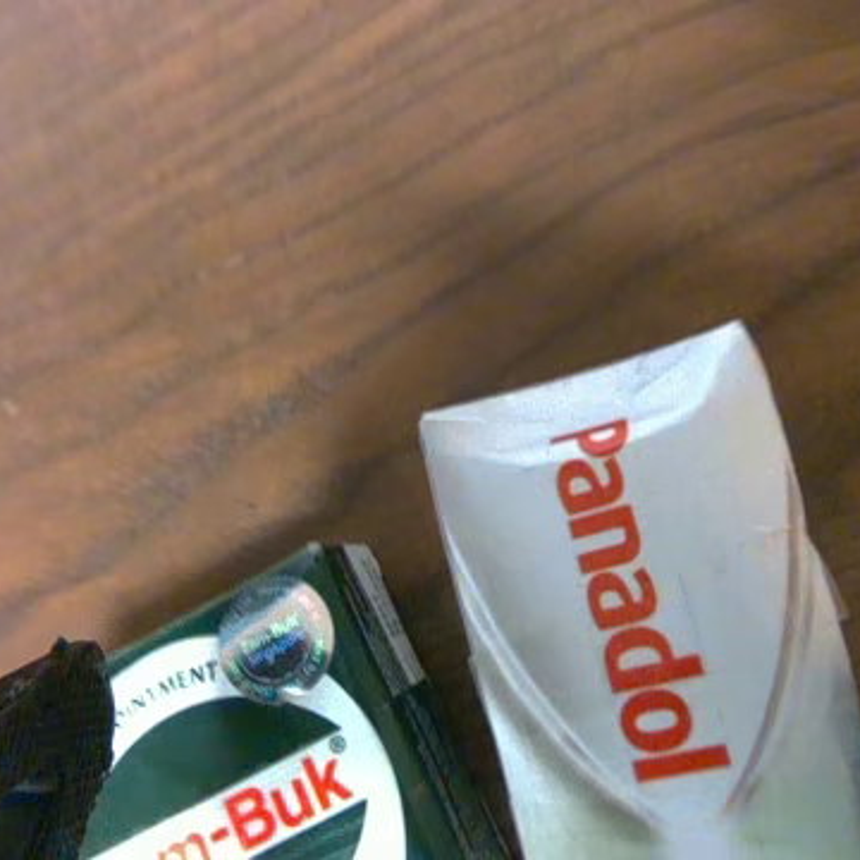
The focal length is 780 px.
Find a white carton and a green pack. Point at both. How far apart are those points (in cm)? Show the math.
White carton: pixel (658, 655), depth ~ 9.3 cm
Green pack: pixel (318, 775), depth ~ 10.5 cm
Gap across the image ~ 4.8 cm
Depth gap = 10.5 - 9.3 = 1.2 cm
Distance = sqrt(gap across the image**2 + depth gap**2) = sqrt(4.8**2 + 1.2**2) = 4.9 cm
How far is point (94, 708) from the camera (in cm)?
9.3
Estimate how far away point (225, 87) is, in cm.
15.7
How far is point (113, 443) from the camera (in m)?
0.15
